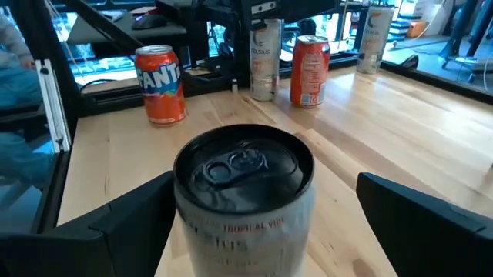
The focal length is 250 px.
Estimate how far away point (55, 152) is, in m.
0.369
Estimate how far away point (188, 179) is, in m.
0.090
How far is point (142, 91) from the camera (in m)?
0.398
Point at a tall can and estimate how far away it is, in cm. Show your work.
Location: (266, 37)
Endpoints: (250, 58), (278, 60)
Apparent span = sqrt((278 - 250)^2 + (60 - 58)^2) = 28 px
Actual span: about 5.4 cm
Distance = focal length * actual span / apparent span = 250 * 5.4 / 28 = 48.2 cm
